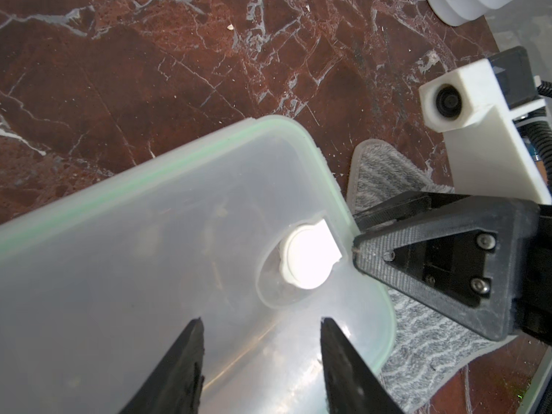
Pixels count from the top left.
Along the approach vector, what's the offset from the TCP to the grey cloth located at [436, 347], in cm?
8.5 centimetres
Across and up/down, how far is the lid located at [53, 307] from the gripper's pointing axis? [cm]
left by 11.8 centimetres, down by 3.0 centimetres
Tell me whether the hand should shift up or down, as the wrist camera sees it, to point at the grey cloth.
down
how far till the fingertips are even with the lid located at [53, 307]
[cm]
3.5 centimetres
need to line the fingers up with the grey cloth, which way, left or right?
right
